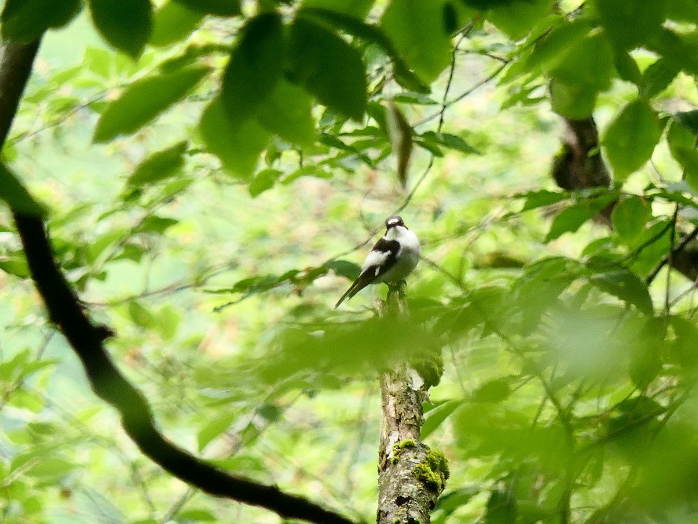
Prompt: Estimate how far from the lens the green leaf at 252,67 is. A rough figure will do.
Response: around 497 millimetres

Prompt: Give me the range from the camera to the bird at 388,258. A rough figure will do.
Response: around 1168 millimetres

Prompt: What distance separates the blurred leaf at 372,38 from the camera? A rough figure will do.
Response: around 495 millimetres

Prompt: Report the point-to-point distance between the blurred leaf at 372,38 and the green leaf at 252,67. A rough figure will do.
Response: around 60 millimetres

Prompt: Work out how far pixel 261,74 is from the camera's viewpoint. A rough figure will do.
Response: around 498 millimetres

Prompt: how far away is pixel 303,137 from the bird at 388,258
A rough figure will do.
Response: around 646 millimetres

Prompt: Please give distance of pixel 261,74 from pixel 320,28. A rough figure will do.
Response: around 37 millimetres

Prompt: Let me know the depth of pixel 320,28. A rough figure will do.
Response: around 499 millimetres

